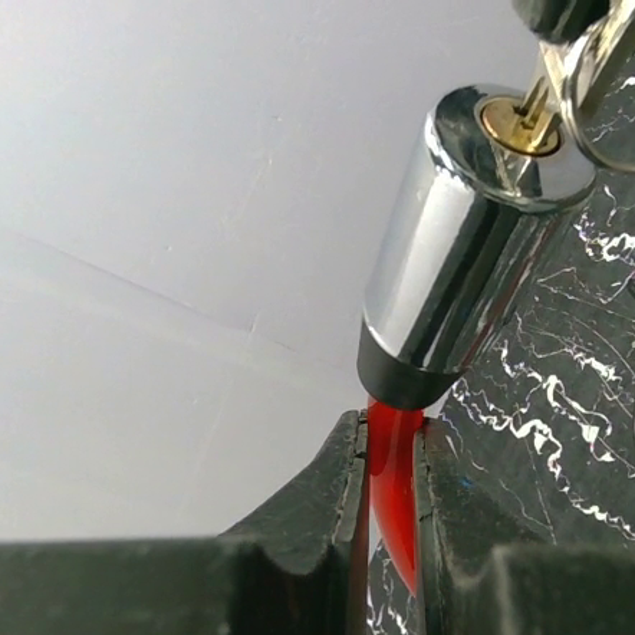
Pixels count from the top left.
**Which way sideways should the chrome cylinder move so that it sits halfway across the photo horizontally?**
left

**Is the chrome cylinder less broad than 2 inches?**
yes

